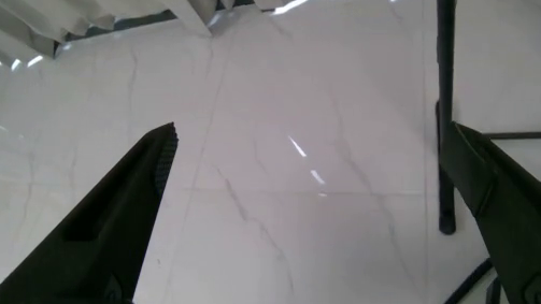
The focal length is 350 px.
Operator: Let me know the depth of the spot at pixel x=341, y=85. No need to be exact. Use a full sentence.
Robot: The spot at pixel x=341, y=85 is at a depth of 124 centimetres.
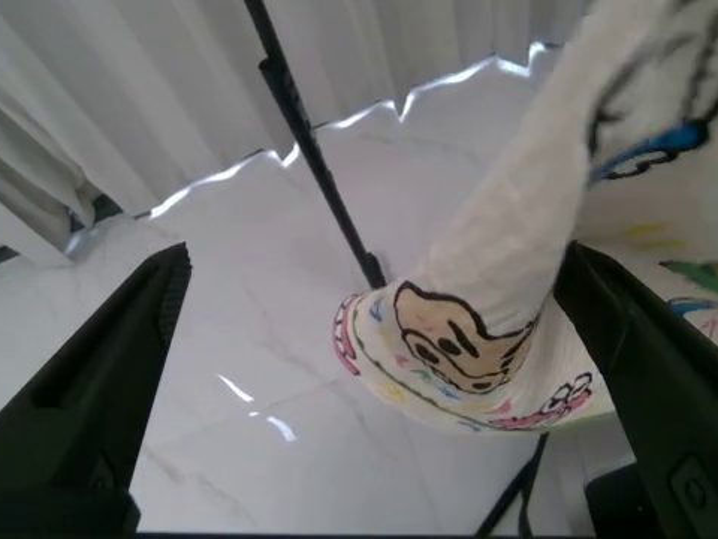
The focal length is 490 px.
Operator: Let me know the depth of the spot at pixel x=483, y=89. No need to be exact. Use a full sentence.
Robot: The spot at pixel x=483, y=89 is at a depth of 156 centimetres.
